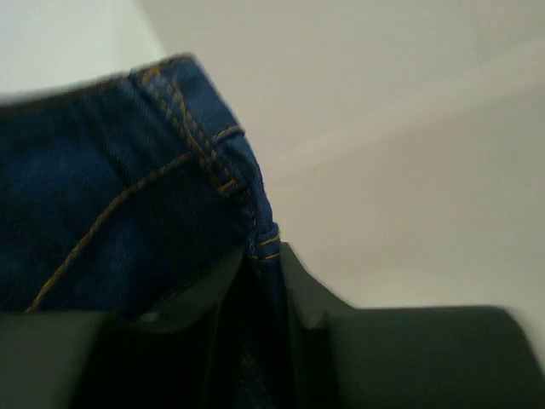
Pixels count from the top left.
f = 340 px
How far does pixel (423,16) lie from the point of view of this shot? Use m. 0.449 meters from the camera.
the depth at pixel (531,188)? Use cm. It's about 49.7 centimeters away.
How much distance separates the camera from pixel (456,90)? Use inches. Depth: 18.8 inches.
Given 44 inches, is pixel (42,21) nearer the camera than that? Yes
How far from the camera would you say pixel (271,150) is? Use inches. Roughly 26.9 inches from the viewpoint.
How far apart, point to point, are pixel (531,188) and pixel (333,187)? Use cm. Estimated: 32.0 centimeters.
